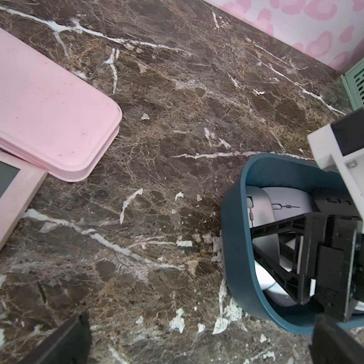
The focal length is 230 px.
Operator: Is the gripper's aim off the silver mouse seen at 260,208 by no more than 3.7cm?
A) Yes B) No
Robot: B) No
